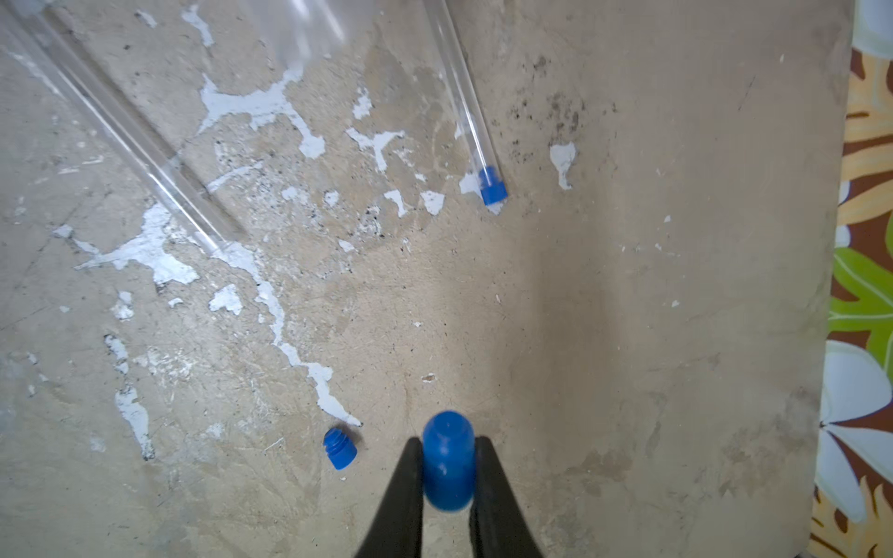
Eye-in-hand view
1. Determine whether the stopper near (449, 464) is wider than 3 cm.
No.
2. Depth of the stopper near (449, 464) from the viewer?
~7.9 cm.
